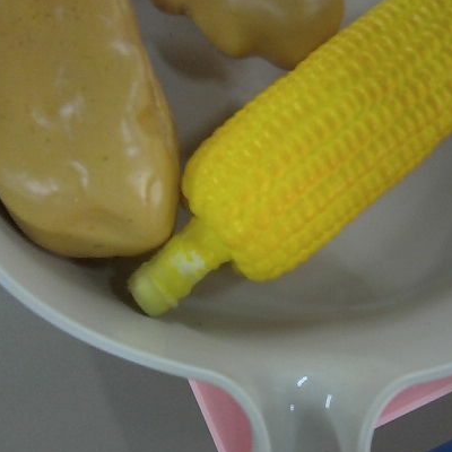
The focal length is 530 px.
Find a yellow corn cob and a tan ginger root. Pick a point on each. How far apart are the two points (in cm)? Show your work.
Yellow corn cob: pixel (359, 121), depth ~ 15.6 cm
Tan ginger root: pixel (257, 19), depth ~ 17.1 cm
Offset across the image ~ 4.8 cm
Depth offset = 17.1 - 15.6 = 1.5 cm
Distance = sqrt(offset across the image**2 + depth offset**2) = sqrt(4.8**2 + 1.5**2) = 5.0 cm
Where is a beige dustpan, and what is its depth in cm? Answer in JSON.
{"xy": [314, 450], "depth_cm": 13.7}
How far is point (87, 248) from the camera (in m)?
0.158
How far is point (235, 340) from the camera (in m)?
0.162
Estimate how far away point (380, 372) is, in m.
0.147
